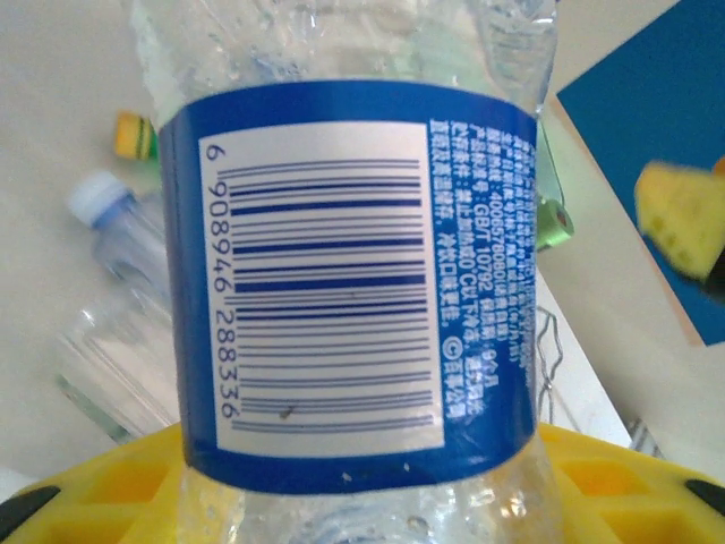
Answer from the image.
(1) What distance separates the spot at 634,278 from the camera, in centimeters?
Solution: about 64.0 centimeters
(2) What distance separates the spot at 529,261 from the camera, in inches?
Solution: about 2.5 inches
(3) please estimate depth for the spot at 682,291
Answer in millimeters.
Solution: about 606 millimeters
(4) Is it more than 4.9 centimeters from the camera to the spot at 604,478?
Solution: yes
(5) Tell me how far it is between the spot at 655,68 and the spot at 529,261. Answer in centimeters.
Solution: about 68.8 centimeters
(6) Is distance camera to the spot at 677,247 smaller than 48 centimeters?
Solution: yes
